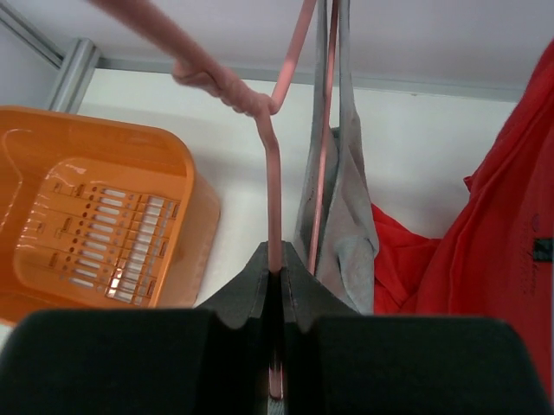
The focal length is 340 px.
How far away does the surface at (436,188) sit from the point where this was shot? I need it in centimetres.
~51.3 cm

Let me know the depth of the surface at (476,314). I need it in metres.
~0.301 m

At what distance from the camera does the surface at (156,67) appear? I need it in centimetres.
~68.0 cm

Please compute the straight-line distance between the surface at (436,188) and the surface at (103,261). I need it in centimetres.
~54.9 cm

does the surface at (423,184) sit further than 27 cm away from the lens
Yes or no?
Yes

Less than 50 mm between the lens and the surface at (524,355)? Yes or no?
Yes

